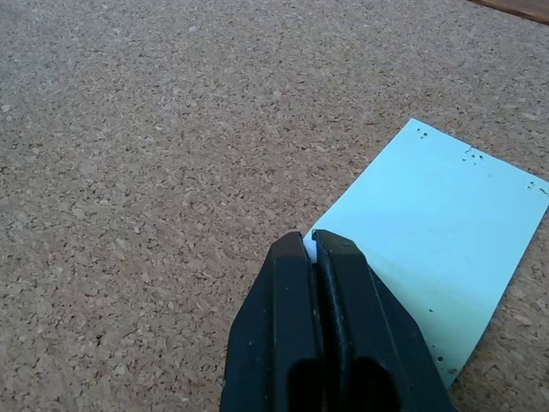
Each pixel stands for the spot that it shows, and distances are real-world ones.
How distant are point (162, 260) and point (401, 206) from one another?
0.07 m

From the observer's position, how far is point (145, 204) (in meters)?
0.12

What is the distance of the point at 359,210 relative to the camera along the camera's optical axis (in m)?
0.11

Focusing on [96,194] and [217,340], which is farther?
[96,194]

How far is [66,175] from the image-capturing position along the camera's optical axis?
126 millimetres

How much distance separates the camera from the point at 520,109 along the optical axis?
13.7 centimetres

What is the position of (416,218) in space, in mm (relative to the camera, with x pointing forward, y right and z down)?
(112, 42, 4)

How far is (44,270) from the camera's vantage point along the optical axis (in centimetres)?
10.7

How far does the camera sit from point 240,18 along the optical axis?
0.18 metres

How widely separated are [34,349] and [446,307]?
4.19 inches

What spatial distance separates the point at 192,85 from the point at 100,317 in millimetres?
94

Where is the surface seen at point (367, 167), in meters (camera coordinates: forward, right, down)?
(0.124, 0.030, -0.013)

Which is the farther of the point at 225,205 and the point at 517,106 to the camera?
the point at 517,106

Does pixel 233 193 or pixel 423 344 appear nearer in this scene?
pixel 423 344

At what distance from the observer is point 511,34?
0.16m

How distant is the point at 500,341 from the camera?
0.09 m

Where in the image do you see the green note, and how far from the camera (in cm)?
[438, 253], 10.6 cm
